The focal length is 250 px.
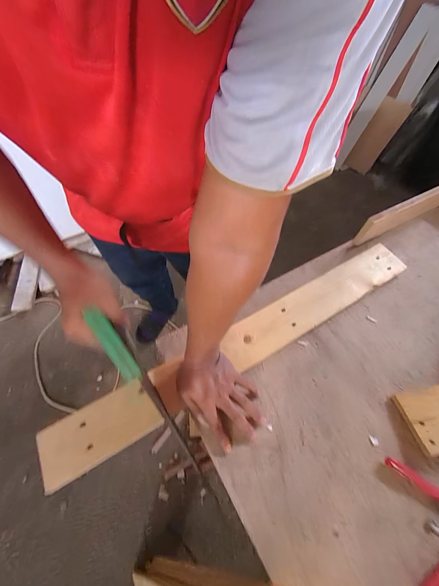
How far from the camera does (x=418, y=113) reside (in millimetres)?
1856

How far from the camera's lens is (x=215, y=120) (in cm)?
19.7

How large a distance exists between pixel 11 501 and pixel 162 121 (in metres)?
1.44

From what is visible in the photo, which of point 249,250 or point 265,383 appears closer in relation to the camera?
point 249,250

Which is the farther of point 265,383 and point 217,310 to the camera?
point 265,383

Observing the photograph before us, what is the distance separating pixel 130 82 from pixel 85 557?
1.41 metres

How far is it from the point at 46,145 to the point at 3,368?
1425 mm

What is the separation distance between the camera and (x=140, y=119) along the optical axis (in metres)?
0.22

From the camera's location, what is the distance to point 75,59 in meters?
0.17

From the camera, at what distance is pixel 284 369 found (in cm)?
49.4

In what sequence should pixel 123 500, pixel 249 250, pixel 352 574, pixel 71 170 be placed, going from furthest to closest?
pixel 123 500 > pixel 352 574 > pixel 71 170 > pixel 249 250

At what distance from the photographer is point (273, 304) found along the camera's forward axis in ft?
1.81

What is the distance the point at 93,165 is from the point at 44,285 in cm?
142.4

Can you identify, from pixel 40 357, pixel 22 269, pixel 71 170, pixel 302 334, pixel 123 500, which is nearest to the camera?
pixel 71 170

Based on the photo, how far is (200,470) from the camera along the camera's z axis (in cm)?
103.8

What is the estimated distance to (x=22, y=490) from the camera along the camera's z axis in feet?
3.23

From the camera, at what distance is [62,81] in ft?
0.62

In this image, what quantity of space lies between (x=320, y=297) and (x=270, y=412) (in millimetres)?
276

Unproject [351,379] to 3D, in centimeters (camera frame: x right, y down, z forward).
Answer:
(26.0, 17.0, 48.7)

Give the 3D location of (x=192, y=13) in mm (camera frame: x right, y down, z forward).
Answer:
(-16, -165, 146)

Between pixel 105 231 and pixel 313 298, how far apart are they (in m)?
0.50

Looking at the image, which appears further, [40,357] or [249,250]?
[40,357]

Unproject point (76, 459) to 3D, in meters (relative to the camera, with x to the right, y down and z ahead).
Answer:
(-0.229, 0.266, 0.396)
